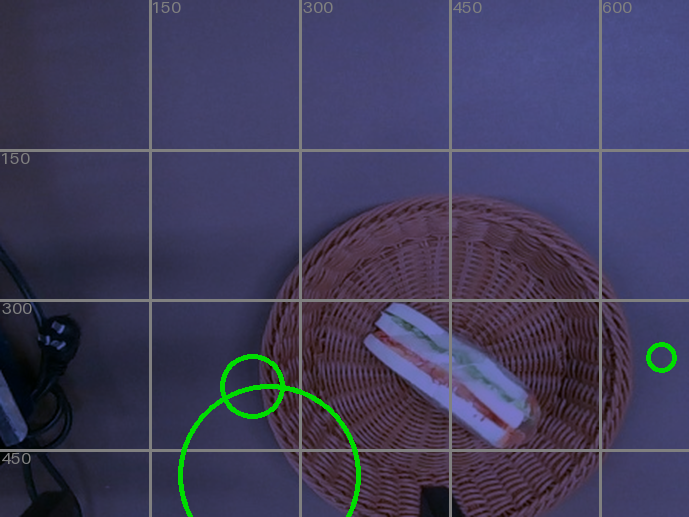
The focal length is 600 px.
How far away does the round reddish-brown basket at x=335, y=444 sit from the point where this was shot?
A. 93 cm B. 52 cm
B
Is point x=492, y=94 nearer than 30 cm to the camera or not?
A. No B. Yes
A
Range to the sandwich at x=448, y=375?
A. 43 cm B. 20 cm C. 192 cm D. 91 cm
A
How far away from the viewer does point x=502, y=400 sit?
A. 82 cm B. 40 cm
B
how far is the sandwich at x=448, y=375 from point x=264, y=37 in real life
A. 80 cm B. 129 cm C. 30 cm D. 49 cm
C
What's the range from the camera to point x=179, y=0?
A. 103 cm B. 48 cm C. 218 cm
B
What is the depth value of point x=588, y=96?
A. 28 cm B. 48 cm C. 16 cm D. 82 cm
B
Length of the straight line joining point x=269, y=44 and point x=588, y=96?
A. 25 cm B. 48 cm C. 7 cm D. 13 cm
A
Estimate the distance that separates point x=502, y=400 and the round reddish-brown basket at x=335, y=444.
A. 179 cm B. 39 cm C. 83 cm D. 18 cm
D
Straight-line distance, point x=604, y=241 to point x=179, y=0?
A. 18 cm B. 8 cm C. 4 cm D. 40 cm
D
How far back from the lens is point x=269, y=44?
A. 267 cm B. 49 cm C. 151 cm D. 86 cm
B
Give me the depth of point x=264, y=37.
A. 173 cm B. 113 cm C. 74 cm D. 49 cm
D
